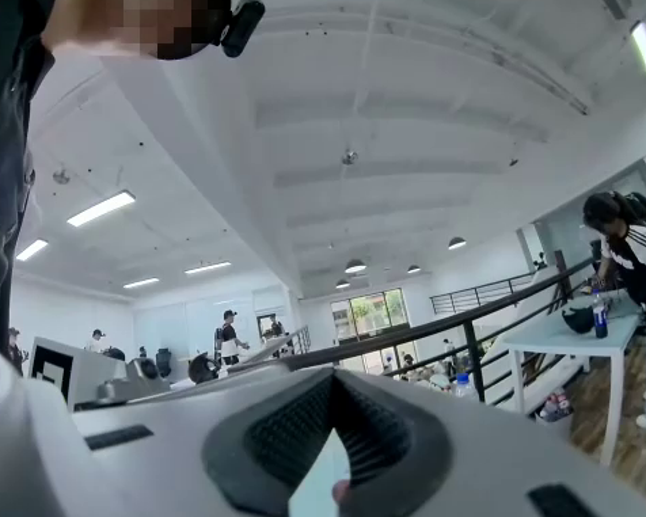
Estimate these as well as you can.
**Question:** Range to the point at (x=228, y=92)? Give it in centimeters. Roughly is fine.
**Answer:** 129

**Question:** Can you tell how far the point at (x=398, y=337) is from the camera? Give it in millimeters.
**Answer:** 1103

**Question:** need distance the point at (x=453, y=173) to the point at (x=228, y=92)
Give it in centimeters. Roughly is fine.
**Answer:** 427

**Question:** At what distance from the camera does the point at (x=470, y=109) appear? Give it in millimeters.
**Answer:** 2234

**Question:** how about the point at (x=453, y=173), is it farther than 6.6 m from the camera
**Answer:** No

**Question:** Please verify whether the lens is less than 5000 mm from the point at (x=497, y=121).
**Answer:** Yes

